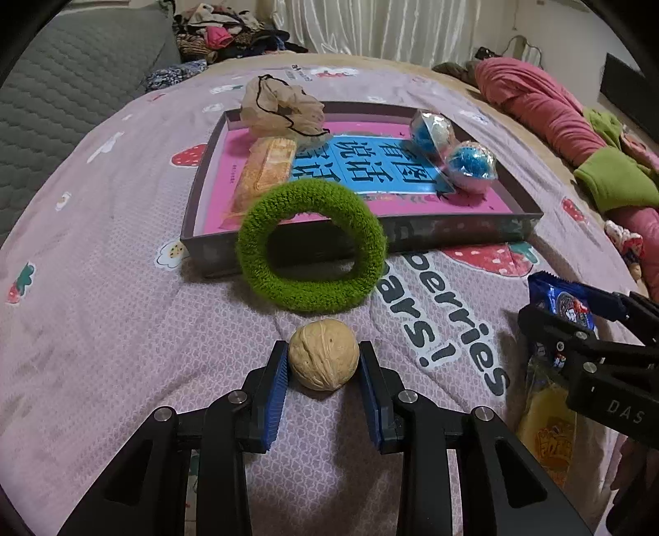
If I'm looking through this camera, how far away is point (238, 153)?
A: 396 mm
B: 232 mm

B

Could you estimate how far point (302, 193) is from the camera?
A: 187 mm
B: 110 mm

B

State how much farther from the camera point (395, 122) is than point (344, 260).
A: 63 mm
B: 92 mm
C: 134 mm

C

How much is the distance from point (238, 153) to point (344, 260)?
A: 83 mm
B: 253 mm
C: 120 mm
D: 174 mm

D

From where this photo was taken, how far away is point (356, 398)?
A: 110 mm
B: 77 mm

A

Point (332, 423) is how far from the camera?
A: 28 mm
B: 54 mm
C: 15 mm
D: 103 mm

D

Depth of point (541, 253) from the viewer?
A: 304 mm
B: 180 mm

B

